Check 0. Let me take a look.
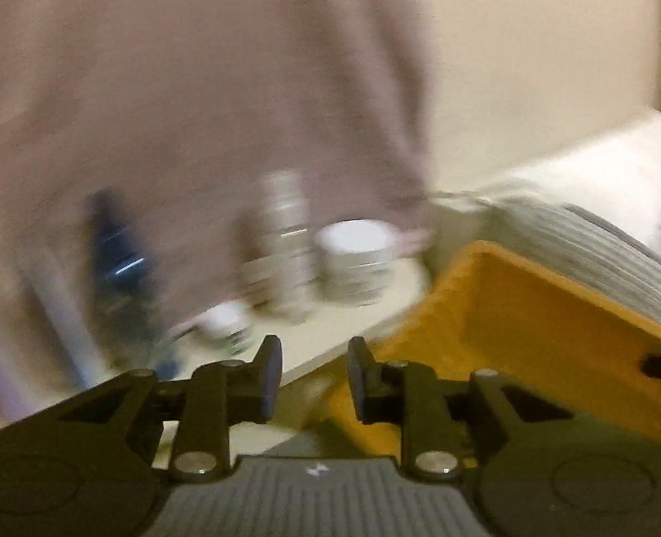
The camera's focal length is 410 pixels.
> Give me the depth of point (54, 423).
63 millimeters
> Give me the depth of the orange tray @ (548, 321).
341 millimeters
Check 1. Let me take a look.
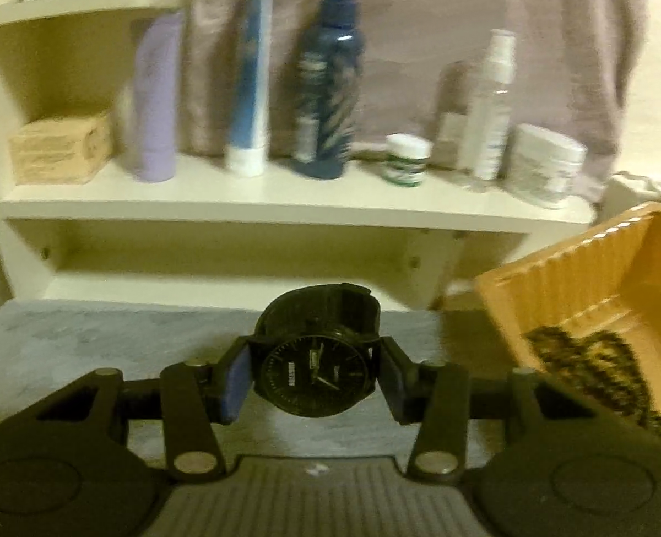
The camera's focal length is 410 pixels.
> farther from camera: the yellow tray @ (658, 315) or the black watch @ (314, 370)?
the yellow tray
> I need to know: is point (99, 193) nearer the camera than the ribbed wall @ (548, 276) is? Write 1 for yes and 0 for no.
1
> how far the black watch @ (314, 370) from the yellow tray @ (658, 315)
320 millimeters
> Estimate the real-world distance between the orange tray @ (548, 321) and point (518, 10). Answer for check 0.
484 millimeters
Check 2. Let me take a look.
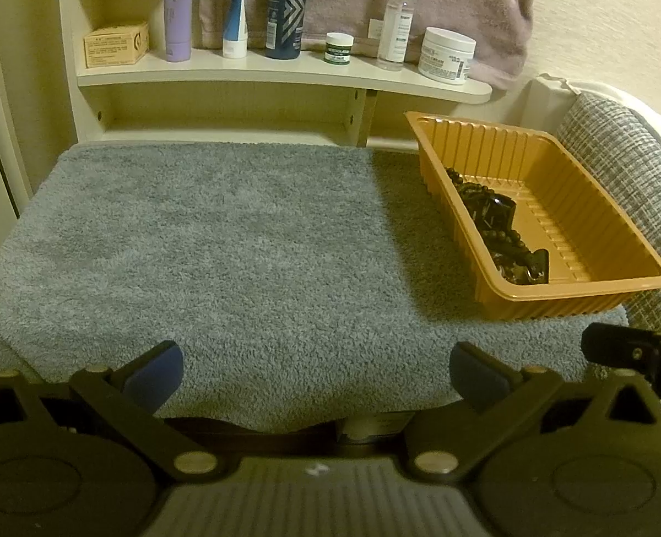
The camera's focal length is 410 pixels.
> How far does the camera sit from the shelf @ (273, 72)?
386 millimeters
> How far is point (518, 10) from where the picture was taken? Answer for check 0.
499 millimeters
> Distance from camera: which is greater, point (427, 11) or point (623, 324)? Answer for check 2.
point (427, 11)
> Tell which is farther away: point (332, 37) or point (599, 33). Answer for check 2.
point (599, 33)
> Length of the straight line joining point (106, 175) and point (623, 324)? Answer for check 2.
549 millimeters
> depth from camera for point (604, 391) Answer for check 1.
228 millimeters
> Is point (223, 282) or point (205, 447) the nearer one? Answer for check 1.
point (205, 447)
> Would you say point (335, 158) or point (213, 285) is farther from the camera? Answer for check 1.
point (213, 285)
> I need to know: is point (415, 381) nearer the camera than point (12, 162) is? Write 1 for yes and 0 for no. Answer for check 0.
1
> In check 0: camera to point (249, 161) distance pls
300 millimeters
